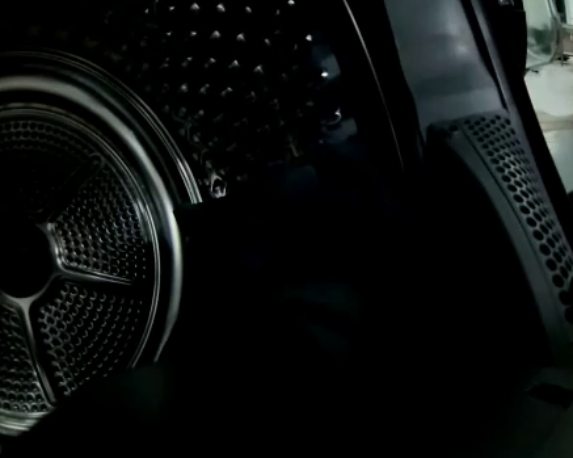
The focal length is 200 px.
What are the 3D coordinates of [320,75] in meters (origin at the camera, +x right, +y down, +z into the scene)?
(0.032, -0.180, 0.197)

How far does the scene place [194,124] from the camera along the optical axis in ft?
0.972

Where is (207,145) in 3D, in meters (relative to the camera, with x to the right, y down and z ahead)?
(-0.132, -0.137, 0.313)

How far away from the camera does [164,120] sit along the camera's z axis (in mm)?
302

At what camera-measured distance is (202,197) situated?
362 mm

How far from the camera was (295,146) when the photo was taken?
0.856 ft

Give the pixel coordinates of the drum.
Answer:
[53, 273]

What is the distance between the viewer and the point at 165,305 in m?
0.295

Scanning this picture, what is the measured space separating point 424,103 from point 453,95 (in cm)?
2.2

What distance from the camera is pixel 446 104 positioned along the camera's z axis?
0.317 ft

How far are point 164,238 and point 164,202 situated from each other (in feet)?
0.195

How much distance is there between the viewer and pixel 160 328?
276 millimetres

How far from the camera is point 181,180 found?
0.338 metres

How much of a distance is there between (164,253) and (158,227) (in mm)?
46
